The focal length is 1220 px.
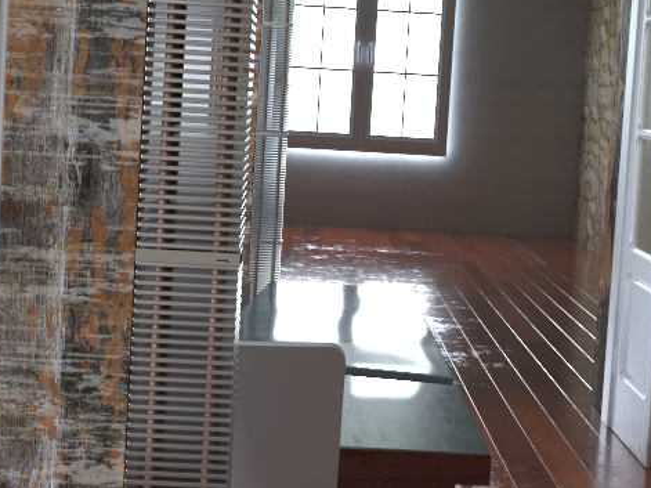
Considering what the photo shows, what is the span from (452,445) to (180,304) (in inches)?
38.2

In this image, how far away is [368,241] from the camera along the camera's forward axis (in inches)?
398

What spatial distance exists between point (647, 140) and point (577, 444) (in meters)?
1.16

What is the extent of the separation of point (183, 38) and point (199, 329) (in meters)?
0.33

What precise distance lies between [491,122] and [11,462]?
990 centimetres

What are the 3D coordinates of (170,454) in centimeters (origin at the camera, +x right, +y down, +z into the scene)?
(-17, 23, 137)

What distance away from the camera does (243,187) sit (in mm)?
1359

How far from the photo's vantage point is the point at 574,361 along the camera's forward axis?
6.01m

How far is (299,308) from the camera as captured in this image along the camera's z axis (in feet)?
11.2

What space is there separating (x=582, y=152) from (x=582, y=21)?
3.91 ft

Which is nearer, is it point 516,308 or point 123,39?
point 123,39

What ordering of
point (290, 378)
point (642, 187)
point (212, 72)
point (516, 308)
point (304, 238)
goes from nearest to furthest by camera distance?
point (212, 72)
point (290, 378)
point (642, 187)
point (516, 308)
point (304, 238)

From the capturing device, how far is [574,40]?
1093 centimetres

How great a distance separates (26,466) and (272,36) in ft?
10.3

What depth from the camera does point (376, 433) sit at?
224cm

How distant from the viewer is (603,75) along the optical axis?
1028 centimetres

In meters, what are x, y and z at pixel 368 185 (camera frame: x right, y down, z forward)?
(0.39, -0.53, 11.08)

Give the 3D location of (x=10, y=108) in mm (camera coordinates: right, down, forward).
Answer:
(-345, -149, 1342)

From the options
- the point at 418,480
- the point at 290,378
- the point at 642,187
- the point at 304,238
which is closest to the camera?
the point at 290,378

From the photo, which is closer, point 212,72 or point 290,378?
point 212,72

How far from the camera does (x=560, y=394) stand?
210 inches

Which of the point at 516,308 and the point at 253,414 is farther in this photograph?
the point at 516,308

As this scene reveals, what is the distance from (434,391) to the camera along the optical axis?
8.42 feet
